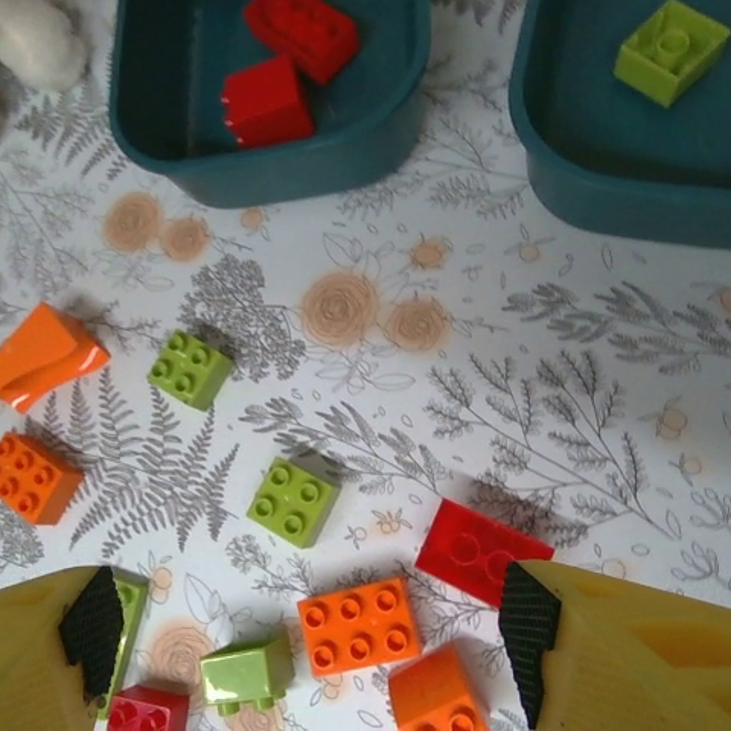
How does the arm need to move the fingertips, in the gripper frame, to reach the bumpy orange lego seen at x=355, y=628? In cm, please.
Right 2.1 cm, down 13.7 cm, forward 11.2 cm
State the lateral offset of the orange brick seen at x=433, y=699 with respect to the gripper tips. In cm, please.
Right 5.0 cm
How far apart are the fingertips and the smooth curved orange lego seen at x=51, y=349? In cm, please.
~26.8 cm
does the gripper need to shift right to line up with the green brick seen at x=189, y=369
No
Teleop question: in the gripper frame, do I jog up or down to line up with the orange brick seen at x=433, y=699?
Down
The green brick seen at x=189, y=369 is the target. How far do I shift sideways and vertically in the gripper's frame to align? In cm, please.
Left 5.9 cm, down 6.0 cm
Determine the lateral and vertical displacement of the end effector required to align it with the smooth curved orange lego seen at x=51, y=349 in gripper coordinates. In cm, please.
Left 13.6 cm, down 5.6 cm
